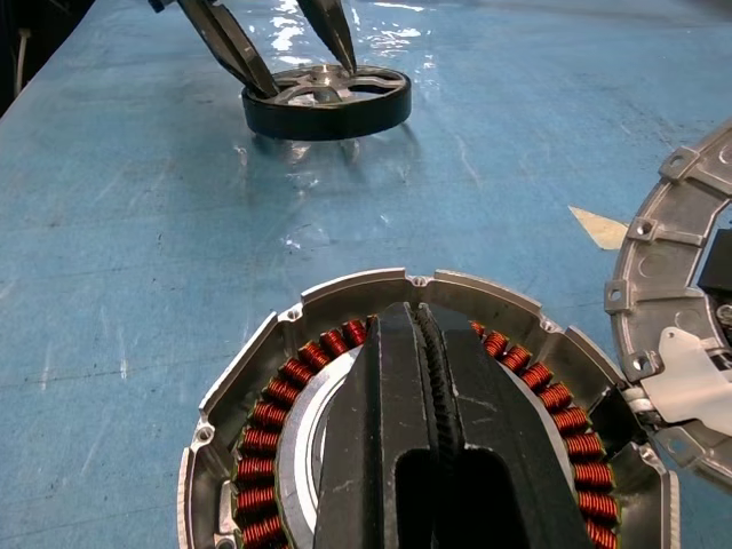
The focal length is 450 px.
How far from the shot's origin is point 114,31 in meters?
0.325

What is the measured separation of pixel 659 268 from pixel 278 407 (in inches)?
3.62

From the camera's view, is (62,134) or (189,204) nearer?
(189,204)

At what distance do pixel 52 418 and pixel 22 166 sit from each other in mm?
143

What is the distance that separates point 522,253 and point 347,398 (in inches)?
5.06

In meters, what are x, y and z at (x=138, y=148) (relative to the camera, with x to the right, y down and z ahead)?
(-0.108, -0.064, 0.220)

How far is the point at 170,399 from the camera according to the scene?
0.422 ft

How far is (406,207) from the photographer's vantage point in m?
0.193

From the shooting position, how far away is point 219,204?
0.628 feet

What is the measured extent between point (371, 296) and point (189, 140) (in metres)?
0.156

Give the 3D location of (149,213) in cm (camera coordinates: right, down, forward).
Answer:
(-8.7, -2.7, 18.6)

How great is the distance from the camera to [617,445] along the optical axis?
0.319 feet

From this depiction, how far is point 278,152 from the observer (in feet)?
0.725

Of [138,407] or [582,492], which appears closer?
[582,492]

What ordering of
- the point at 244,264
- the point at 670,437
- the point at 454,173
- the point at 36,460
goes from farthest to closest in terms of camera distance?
the point at 454,173
the point at 244,264
the point at 36,460
the point at 670,437

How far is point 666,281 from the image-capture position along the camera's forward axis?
0.097 m

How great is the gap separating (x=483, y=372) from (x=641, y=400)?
45mm

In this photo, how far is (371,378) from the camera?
69 millimetres

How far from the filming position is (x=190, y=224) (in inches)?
7.14

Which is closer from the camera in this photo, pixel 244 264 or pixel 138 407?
pixel 138 407

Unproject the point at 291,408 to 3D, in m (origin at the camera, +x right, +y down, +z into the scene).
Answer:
(-0.016, 0.031, 0.106)

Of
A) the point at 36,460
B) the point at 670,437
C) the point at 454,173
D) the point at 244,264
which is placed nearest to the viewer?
the point at 670,437
